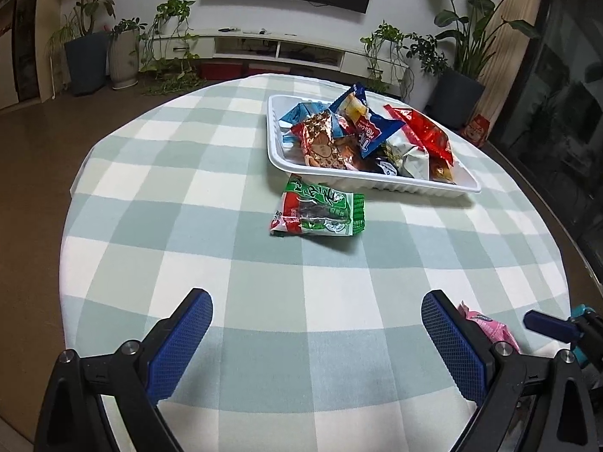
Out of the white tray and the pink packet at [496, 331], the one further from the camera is the white tray.
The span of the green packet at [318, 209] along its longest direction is 0.07 m.
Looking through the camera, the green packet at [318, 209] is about 0.22 m away.
